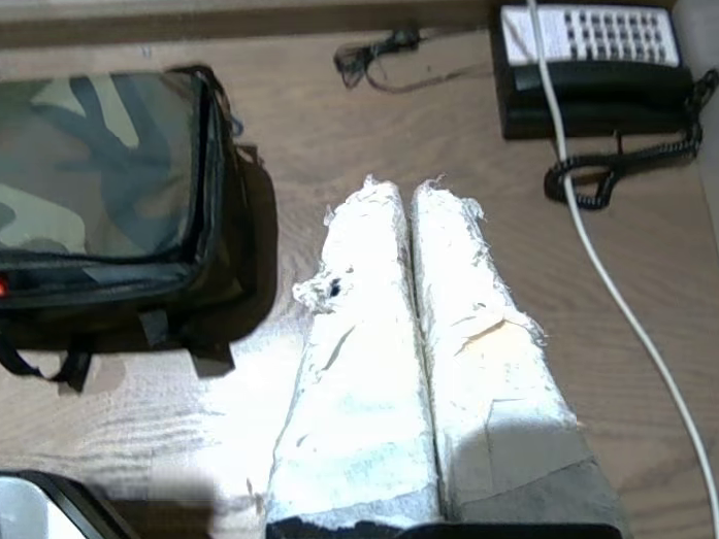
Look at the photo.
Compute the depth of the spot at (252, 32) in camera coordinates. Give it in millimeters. About 807 mm from the camera.
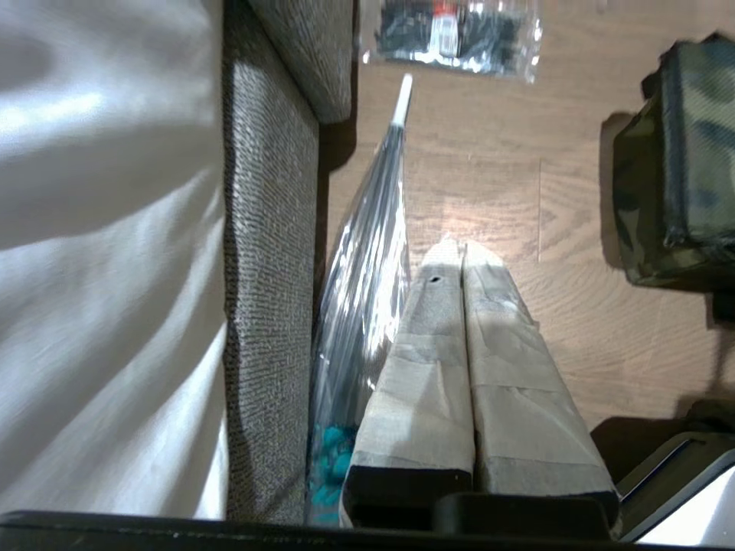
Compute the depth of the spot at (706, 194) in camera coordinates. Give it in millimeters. About 423 mm from the camera.
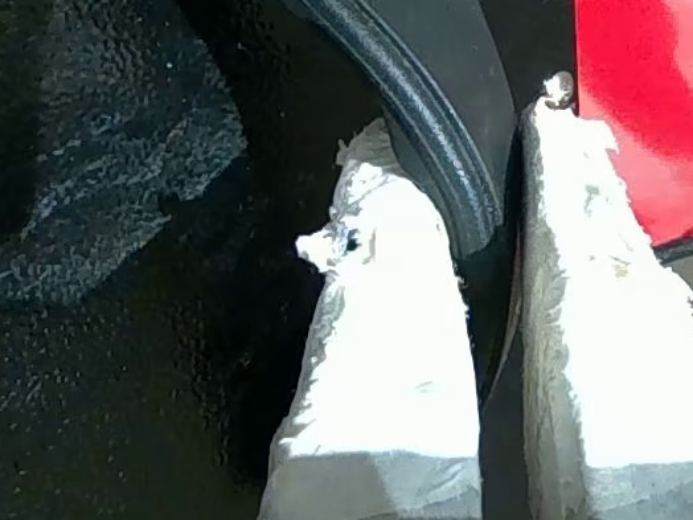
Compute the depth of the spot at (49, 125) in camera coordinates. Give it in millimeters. About 123 mm from the camera.
